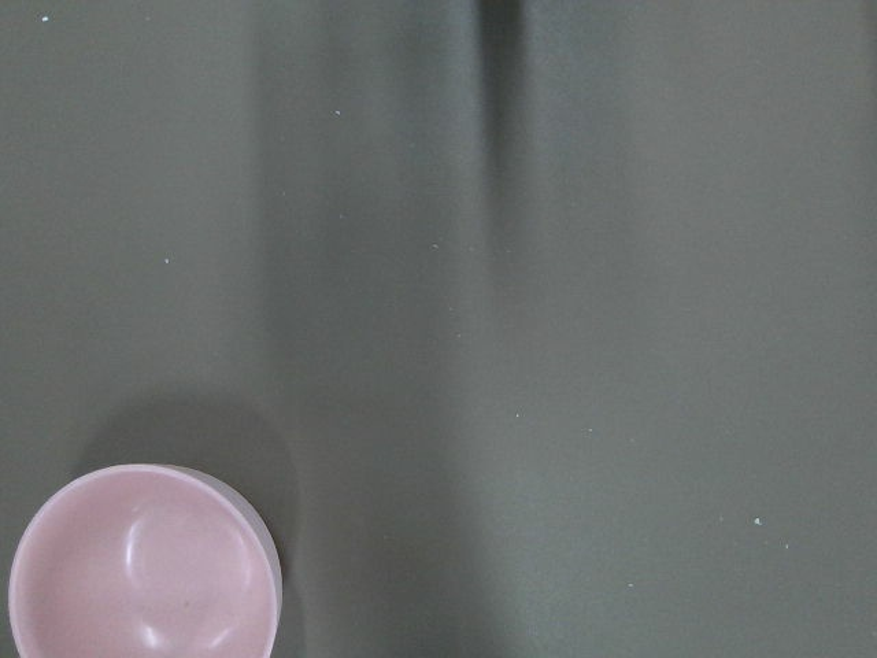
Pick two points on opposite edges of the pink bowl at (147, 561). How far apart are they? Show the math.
True size ≈ 12.6 cm
Edges: (14, 561), (278, 561)
Size in the image = 278 - 14 = 264 px
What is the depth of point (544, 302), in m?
0.340
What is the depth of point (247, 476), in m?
0.354
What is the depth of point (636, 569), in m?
0.337
